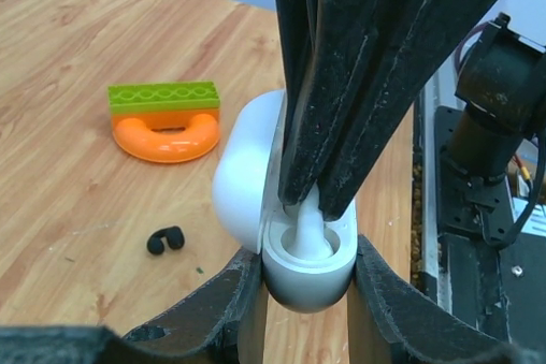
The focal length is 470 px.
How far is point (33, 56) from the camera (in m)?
0.479
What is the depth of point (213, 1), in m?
0.655
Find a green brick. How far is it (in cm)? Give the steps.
Location: (162, 96)
Edges: (109, 99), (217, 95)
Size in pixels = √((217 - 109)² + (99 - 95)²) = 108 px
Actual size ≈ 9.4 cm
Depth = focal length · actual size / size in pixels = 470 · 9.4 / 108 = 40.9 cm
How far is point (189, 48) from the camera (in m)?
0.550
